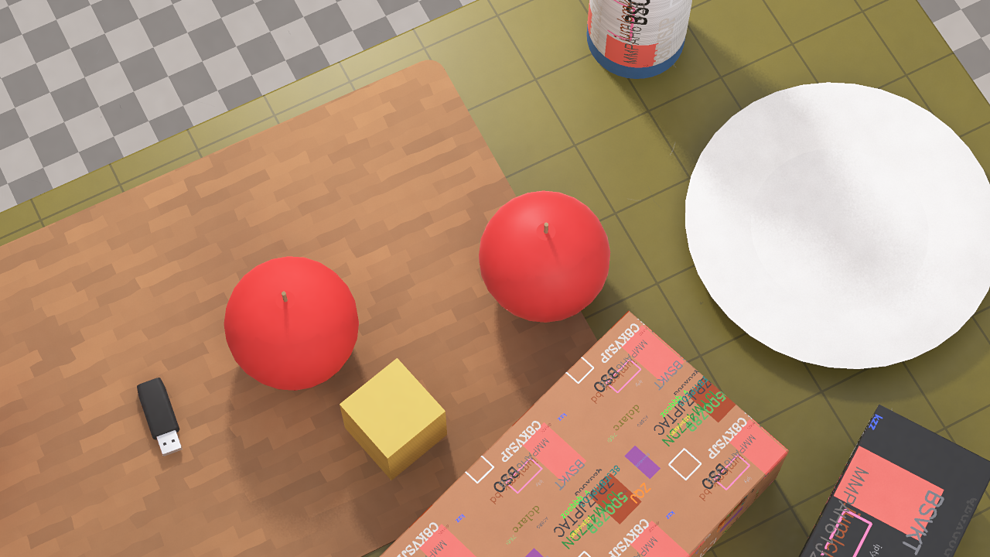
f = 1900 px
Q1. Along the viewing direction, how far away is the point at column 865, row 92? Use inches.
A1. 48.0 inches

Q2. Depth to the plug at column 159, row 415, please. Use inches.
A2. 44.8 inches

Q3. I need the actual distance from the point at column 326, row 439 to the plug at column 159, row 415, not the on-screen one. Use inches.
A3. 4.0 inches

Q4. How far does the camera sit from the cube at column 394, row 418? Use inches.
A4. 43.3 inches

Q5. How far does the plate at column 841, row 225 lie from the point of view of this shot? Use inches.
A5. 47.0 inches

